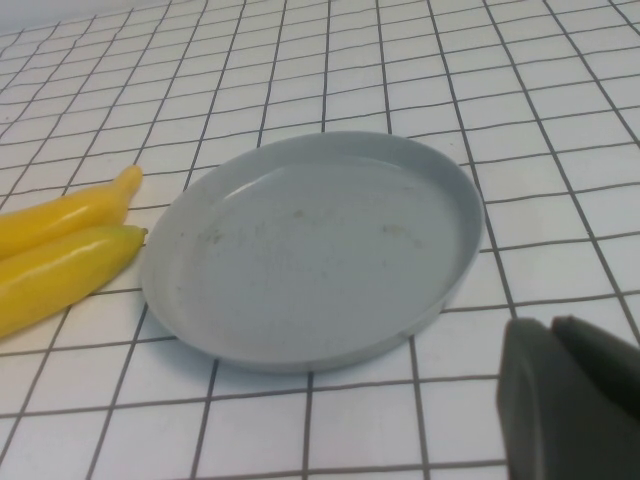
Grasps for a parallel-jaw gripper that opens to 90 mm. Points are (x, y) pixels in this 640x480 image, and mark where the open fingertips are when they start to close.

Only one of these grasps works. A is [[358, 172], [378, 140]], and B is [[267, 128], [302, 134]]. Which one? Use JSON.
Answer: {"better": "A", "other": "misses"}

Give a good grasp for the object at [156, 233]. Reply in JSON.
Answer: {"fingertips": [[431, 271], [488, 283]]}

